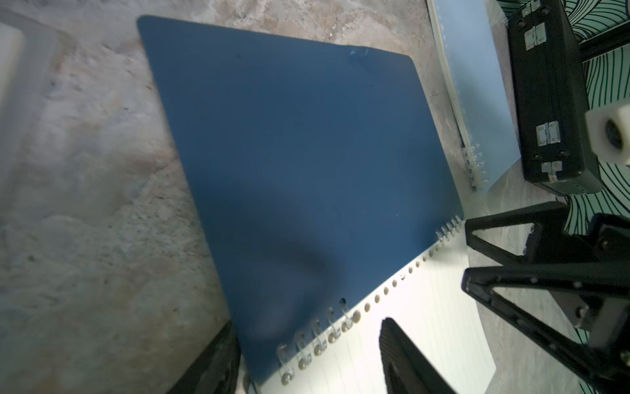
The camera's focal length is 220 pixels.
Q1. What vertical jog, in the gripper's frame, puts the fingertips in line with the navy notebook cover at (300,122)? (Unit: centimeters) Round it.
A1. 7 centimetres up

Q2. Quick check: fingertips to the navy notebook cover at (300,122), along the approach axis, how far? (Unit: centimeters) Round it.
A2. 7 centimetres

